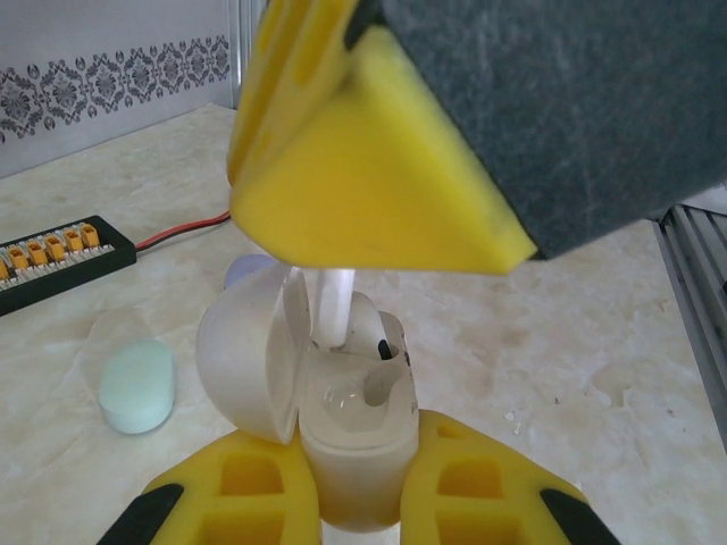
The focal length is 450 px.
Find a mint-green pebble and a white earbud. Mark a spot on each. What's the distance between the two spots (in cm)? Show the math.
Mint-green pebble: at (136, 386), depth ~ 26.1 cm
White earbud: at (333, 304), depth ~ 8.6 cm
Difference in the image plane ~ 13.8 cm
Depth difference = 26.1 - 8.6 = 17.5 cm
Straight-line distance = sqrt(difference in the image plane**2 + depth difference**2) = sqrt(13.8**2 + 17.5**2) = 22.3 cm
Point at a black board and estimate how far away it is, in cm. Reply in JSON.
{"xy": [57, 256], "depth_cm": 36.1}
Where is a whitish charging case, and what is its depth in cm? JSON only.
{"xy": [352, 437], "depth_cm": 6.9}
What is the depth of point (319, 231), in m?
0.057
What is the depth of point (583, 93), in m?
0.043
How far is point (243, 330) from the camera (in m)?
0.070
